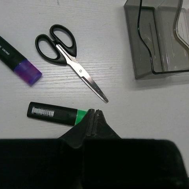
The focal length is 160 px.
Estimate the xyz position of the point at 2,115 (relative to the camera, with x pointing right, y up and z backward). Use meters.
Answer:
(-0.137, -0.031, -0.234)

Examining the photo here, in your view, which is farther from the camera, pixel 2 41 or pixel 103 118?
pixel 2 41

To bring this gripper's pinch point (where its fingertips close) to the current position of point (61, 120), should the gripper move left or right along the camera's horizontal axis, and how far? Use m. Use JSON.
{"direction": "left", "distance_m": 0.051}

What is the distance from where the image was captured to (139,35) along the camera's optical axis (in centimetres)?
25.5

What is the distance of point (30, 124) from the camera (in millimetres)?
241

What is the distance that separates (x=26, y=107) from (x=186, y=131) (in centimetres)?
30.5

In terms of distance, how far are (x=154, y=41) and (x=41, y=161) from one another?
33.1 cm

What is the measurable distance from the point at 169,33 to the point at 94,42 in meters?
0.147

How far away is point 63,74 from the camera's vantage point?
0.855 ft

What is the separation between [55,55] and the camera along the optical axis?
0.261 m

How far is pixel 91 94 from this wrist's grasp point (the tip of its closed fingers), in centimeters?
12.0

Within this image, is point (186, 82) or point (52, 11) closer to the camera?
point (52, 11)

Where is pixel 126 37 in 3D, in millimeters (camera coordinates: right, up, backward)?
(62, 110, -296)

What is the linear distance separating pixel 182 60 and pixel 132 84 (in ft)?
0.326

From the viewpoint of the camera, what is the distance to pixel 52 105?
24.3 cm

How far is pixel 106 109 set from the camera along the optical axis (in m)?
0.272

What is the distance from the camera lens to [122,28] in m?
0.296

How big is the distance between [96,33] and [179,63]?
0.164 m

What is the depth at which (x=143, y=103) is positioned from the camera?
11.41 inches

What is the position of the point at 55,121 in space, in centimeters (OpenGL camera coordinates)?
(-6.0, -4.2, -24.0)

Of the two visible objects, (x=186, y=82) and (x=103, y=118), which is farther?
(x=186, y=82)

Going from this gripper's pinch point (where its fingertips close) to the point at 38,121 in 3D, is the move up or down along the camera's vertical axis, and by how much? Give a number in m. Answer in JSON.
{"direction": "down", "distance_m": 0.023}

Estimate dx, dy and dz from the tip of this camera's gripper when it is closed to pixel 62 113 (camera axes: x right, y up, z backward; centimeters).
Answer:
(-5.0, -1.1, -9.1)

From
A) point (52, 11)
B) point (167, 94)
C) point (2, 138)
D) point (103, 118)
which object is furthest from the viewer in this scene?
point (167, 94)

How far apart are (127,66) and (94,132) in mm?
223

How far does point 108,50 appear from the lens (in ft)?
0.933

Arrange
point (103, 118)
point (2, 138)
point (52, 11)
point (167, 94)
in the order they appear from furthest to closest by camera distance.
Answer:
point (167, 94), point (52, 11), point (2, 138), point (103, 118)
